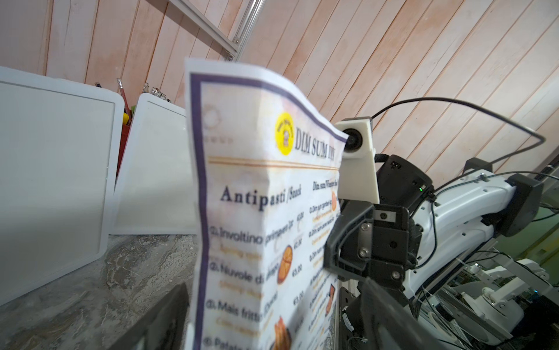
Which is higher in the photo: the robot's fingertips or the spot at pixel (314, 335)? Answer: the robot's fingertips
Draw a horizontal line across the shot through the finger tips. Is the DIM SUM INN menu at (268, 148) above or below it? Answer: above
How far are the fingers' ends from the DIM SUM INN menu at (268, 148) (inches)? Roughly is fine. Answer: 3
